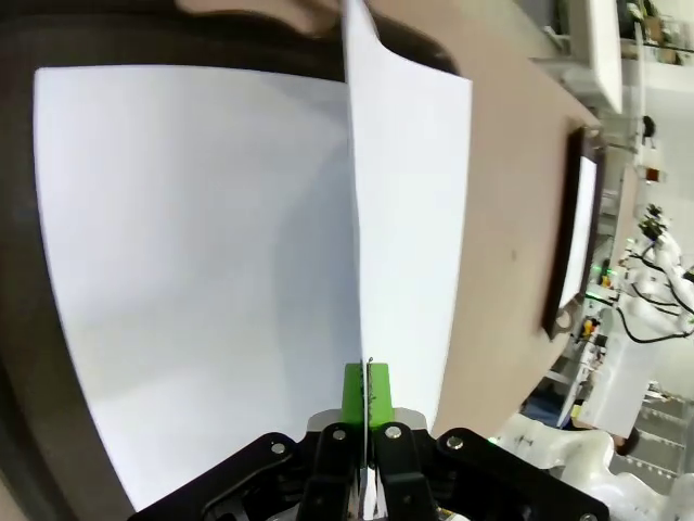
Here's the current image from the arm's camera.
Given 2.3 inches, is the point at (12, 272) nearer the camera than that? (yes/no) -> No
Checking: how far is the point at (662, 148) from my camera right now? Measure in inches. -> 140.6 inches
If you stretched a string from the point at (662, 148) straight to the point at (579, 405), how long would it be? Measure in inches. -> 140.7 inches
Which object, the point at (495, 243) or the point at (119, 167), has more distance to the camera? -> The point at (495, 243)
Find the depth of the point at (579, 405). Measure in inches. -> 89.1 inches
